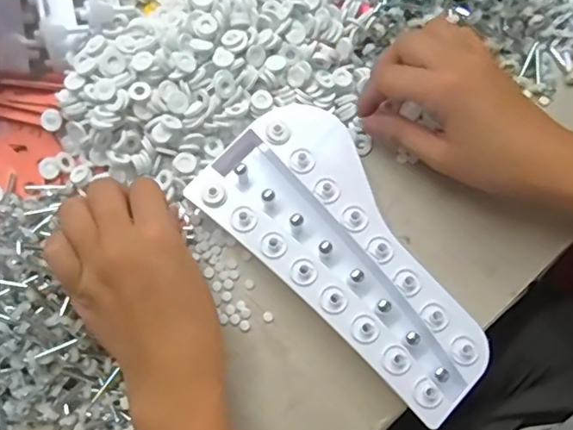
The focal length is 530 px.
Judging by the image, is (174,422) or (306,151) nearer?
(174,422)

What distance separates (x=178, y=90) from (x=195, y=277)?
140 millimetres

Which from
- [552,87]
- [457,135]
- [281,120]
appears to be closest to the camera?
[457,135]

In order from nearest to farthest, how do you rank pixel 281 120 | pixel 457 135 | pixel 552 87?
pixel 457 135
pixel 281 120
pixel 552 87

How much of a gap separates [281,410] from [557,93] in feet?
1.064

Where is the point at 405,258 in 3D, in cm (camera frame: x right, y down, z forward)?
(8.0, 3.0, 36.0)

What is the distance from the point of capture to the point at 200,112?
1.256ft

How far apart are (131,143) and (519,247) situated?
0.959 feet

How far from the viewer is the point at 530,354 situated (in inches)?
17.58

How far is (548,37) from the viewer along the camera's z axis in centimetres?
44.0

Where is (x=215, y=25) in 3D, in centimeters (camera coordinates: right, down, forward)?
(-5.2, -13.8, 38.7)

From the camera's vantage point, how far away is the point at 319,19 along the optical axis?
0.405 m

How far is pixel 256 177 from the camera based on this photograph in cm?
40.2

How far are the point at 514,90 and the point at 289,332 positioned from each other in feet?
0.720

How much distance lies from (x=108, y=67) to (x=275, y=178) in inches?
5.64

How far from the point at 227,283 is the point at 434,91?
7.52 inches

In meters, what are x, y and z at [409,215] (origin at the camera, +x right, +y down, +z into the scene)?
(0.094, 0.000, 0.412)

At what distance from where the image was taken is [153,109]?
0.374 m

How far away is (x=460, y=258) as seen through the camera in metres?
0.403

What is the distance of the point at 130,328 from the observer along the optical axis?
30.2 cm

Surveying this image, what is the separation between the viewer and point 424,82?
0.345m

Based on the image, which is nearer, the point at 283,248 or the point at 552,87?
the point at 283,248

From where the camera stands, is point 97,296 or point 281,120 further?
point 281,120
